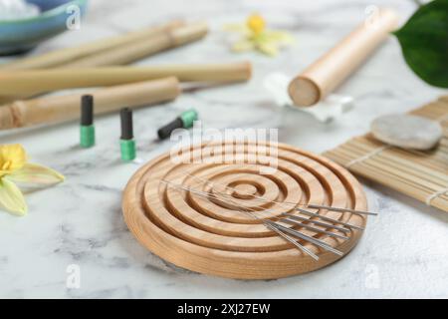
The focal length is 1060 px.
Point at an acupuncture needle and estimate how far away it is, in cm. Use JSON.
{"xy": [295, 205], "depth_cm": 45.4}
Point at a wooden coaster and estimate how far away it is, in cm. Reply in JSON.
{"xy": [226, 224], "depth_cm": 44.0}
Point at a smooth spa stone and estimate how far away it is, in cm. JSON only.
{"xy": [407, 132], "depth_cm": 51.3}
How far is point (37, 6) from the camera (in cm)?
63.0
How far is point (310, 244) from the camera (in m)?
0.432
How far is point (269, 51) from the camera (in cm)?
63.7
